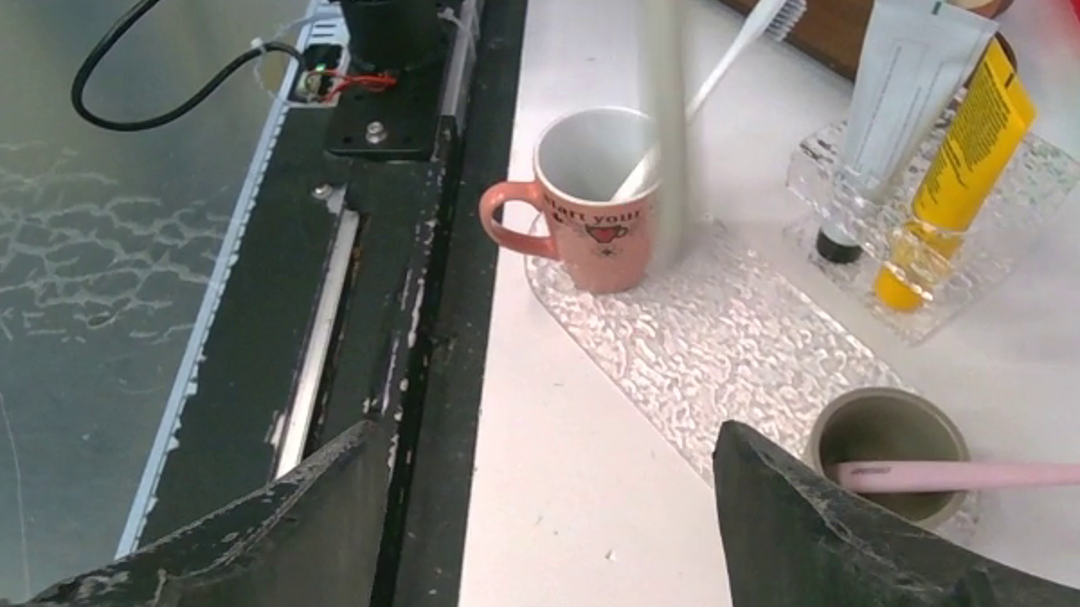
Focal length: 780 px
Edge to edge, the yellow tube at (996, 114) spans 1.1 inches.
Of the yellow tube at (996, 114) and the pink mug at (594, 143), the one nearer the lens is the yellow tube.
The distance separating the yellow tube at (996, 114) and the pink mug at (594, 143) is roughly 7.1 inches.
